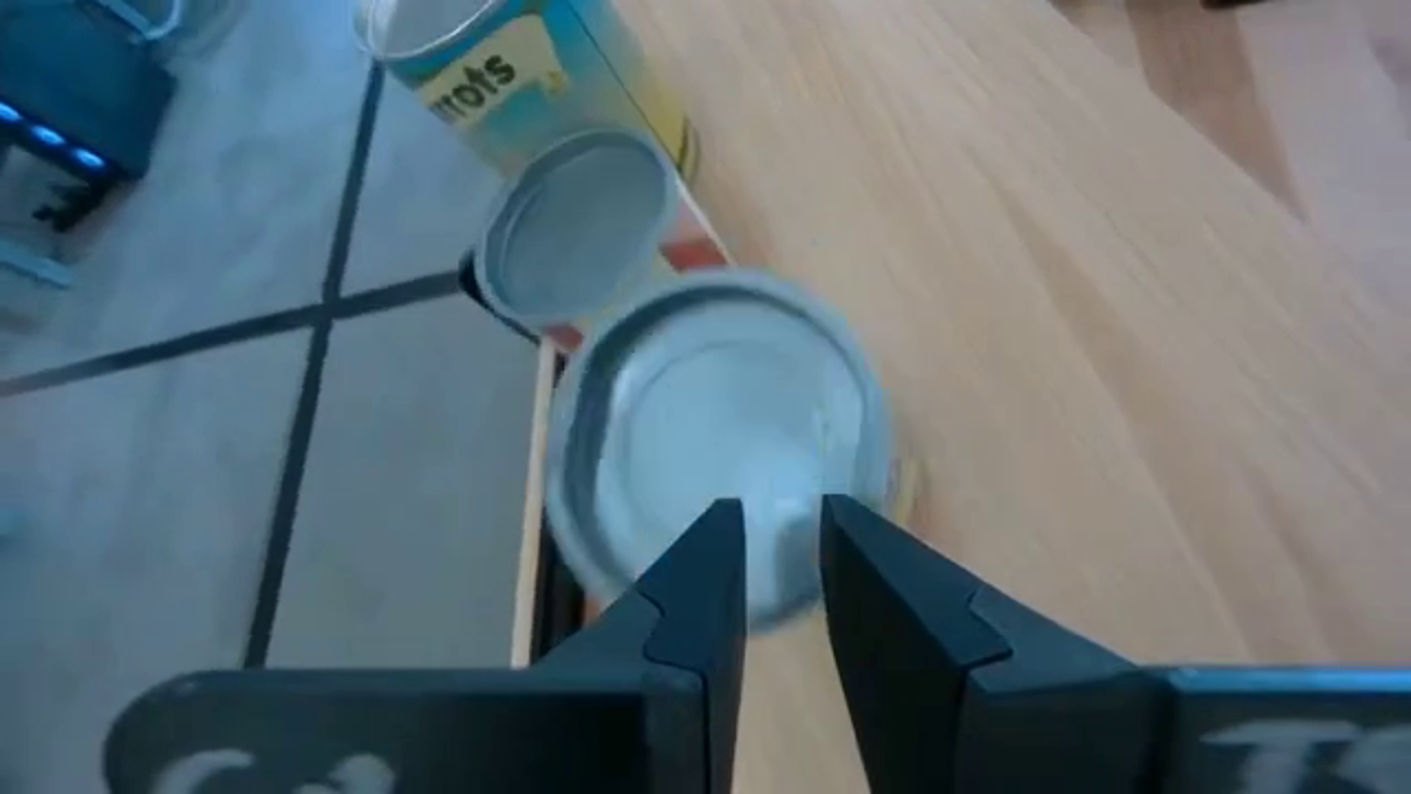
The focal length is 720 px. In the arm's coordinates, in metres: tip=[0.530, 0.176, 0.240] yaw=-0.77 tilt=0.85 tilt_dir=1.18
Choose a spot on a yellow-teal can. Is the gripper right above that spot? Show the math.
Yellow-teal can: pixel (525, 69)
Where the gripper would land: (889, 608)
Offset right in the image: about -0.065 m
Offset up in the image: about 0.132 m
Image right, in the arm's axes = (cos(yaw), sin(yaw)) = (cos(-0.77), sin(-0.77)) = (0.718, -0.696)
Image up, in the arm's axes = (-sin(yaw), cos(yaw)) = (0.696, 0.718)
Move = offset right * image right + offset up * image up = -0.065 * (0.718, -0.696) + 0.132 * (0.696, 0.718) = (0.045, 0.140) m
Target = tip + move = (0.530, 0.176) + (0.045, 0.140) = (0.575, 0.316) m
Length of the move = sqrt(0.045^2 + 0.140^2) = 0.147 m
Lined up (within 0.02 m)? 0.147 >= 0.02, so no
